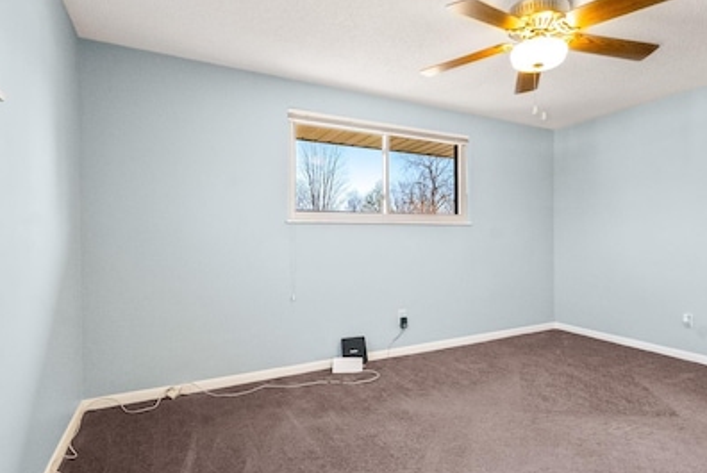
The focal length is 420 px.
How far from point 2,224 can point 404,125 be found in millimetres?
3147

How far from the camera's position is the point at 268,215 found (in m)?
3.54

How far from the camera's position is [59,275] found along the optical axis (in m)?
2.47

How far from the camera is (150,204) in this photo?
3220 mm

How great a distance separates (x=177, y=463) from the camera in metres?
2.27

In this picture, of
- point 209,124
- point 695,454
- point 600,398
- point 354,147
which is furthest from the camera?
point 354,147

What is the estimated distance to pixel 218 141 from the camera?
3391 millimetres

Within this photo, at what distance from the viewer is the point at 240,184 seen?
3.46 meters

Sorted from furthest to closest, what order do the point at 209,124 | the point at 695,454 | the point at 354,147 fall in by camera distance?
1. the point at 354,147
2. the point at 209,124
3. the point at 695,454

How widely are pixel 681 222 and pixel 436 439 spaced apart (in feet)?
10.3

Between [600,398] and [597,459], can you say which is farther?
[600,398]

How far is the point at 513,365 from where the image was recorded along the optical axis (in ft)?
11.8

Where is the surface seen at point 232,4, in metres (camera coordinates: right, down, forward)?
(-0.64, -1.31, 2.51)

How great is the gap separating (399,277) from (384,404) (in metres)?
1.40

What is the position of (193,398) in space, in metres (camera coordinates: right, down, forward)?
(-1.08, 1.14, 3.14)

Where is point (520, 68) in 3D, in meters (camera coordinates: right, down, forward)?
(0.91, -0.89, 2.15)

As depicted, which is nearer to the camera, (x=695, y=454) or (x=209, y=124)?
(x=695, y=454)

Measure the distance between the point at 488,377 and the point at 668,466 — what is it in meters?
1.51

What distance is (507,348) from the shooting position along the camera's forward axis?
4089 millimetres

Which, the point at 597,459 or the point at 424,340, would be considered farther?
the point at 424,340

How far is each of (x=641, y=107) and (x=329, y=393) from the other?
3.98 meters

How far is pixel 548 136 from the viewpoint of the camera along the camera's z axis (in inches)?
192

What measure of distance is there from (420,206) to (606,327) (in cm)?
242
